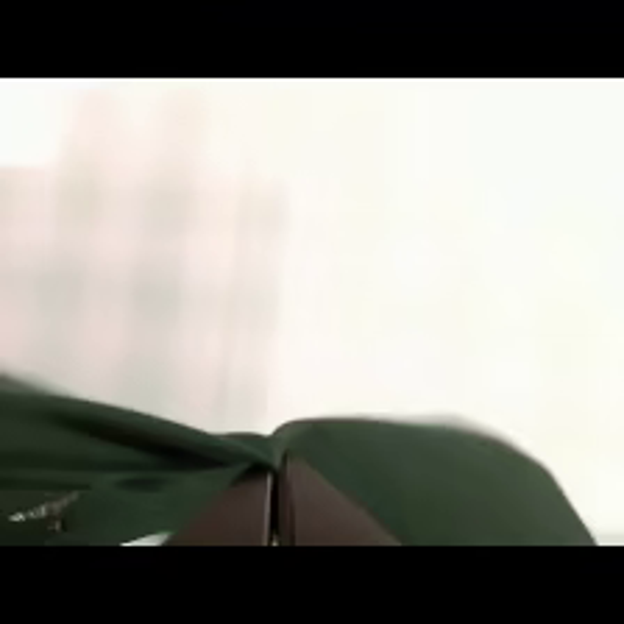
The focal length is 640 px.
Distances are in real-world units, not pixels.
The estimated distance from the spot at <188, 204> to the spot at <580, 260> is 313 millimeters.
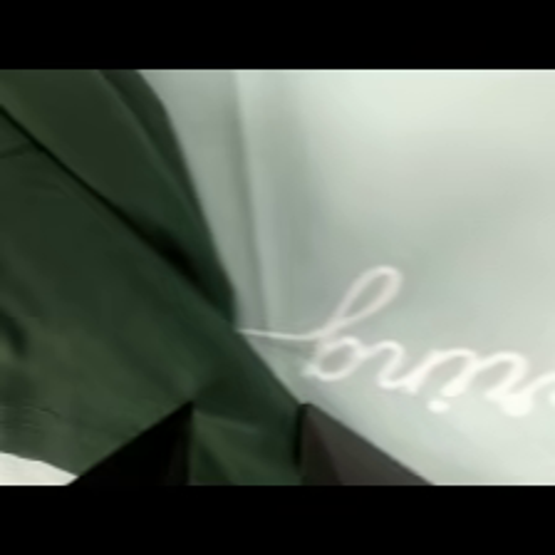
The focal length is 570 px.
The estimated distance from the spot at <268, 234> to the spot at <459, 444> is 87 millimeters.
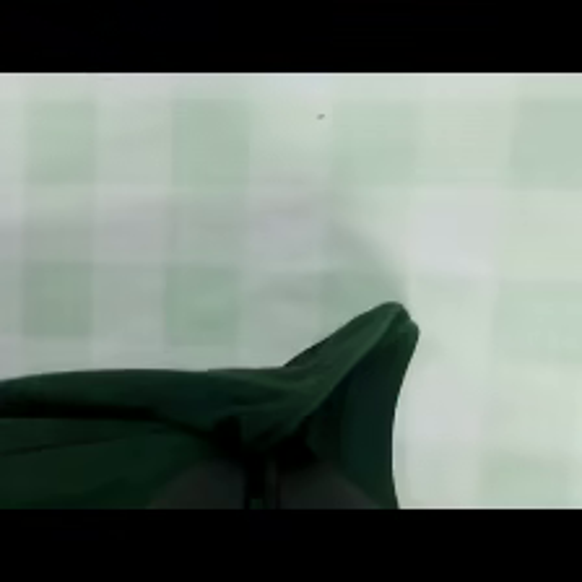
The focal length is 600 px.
The estimated distance from the spot at <331, 271> to the spot at <520, 120> is 110 millimeters.
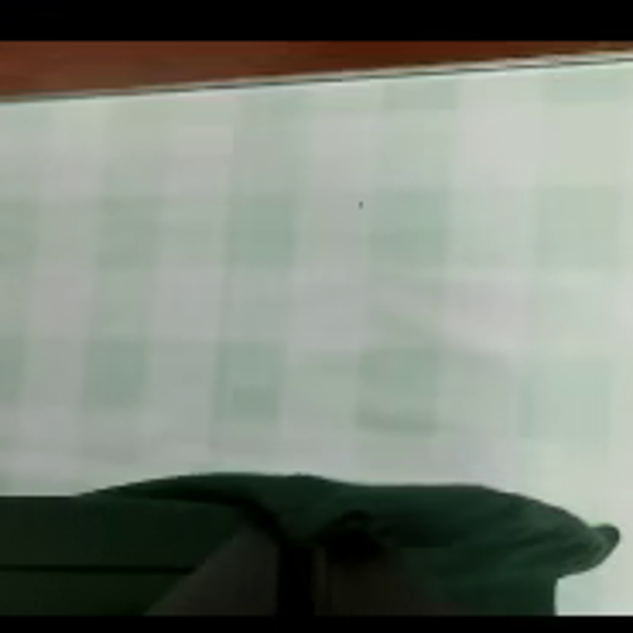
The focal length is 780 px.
The estimated distance from the spot at <138, 121> to the spot at <11, 224> is 98 millimeters.
